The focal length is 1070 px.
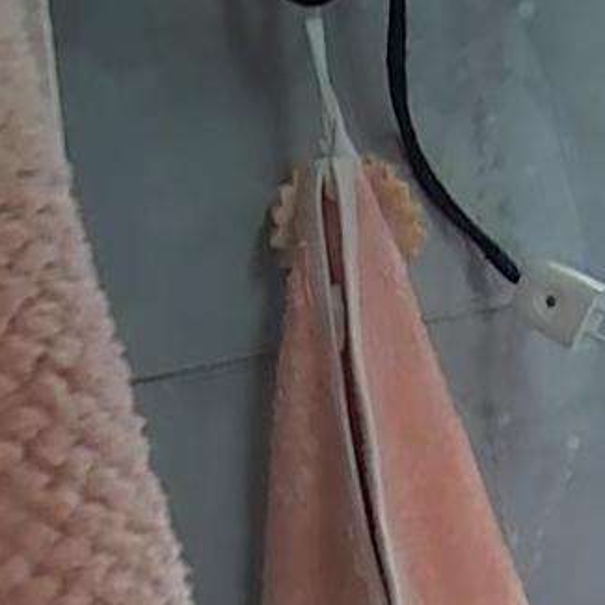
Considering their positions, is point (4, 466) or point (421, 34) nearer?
point (4, 466)

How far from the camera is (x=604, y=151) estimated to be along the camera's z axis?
22.16 inches

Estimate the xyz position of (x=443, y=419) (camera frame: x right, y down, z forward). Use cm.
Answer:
(6.7, 5.6, 50.6)

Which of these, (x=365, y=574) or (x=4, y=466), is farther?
(x=365, y=574)

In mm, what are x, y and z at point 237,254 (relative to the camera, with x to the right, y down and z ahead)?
(-32, -24, 529)

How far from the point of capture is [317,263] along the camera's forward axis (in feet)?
1.602

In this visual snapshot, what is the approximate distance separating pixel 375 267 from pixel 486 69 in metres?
0.118

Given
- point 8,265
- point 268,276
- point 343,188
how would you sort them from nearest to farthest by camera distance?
point 8,265 → point 343,188 → point 268,276

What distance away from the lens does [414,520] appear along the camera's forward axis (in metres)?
0.509

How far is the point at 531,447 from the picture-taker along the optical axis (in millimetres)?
581

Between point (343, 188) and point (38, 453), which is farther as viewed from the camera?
point (343, 188)

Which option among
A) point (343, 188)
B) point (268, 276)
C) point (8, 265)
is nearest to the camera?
point (8, 265)

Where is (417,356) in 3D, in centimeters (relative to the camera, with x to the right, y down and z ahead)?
(5.3, 2.5, 49.4)

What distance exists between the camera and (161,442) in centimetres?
54.4

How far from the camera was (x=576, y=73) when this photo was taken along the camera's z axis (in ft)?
1.780

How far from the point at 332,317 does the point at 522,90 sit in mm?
155

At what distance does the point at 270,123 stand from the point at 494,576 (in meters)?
0.252

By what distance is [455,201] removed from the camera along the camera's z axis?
1.756ft

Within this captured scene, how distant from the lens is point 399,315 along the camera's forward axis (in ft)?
1.604

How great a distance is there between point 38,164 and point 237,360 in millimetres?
385

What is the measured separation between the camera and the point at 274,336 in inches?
21.19

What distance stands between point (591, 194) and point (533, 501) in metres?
0.170

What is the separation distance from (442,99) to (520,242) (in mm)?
96
